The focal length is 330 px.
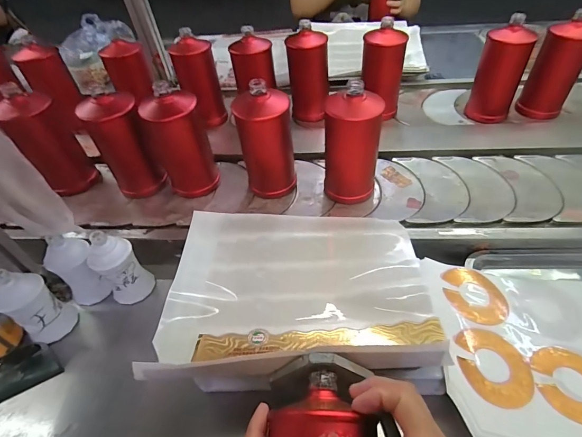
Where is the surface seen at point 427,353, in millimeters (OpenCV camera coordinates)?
(126, 125, 298)

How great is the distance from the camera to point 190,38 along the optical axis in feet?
2.31

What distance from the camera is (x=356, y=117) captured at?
0.49 meters

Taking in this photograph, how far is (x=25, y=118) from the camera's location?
0.56 meters

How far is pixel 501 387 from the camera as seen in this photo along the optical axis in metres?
0.34

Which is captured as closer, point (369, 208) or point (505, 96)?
point (369, 208)

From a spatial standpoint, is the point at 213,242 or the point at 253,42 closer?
the point at 213,242

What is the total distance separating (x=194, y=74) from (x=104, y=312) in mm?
506

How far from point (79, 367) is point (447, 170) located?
0.66m

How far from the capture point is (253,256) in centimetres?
46.8

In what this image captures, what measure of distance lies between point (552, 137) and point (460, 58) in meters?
0.44

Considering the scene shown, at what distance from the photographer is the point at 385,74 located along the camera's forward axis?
0.69 metres

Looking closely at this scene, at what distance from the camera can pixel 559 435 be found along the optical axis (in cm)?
30.9

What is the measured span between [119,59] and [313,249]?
1.886 feet

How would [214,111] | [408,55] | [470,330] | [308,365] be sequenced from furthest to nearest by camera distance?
[408,55], [214,111], [470,330], [308,365]

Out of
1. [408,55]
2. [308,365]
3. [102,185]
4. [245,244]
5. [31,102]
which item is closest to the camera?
[308,365]

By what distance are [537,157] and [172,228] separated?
686mm

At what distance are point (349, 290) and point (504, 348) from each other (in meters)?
0.19

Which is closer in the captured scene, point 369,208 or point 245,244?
point 245,244

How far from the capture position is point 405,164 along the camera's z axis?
2.101 ft

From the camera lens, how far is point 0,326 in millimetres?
444

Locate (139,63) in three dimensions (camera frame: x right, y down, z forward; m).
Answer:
(-0.313, -0.322, 0.725)

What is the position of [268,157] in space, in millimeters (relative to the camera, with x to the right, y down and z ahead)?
(-36, -100, 556)
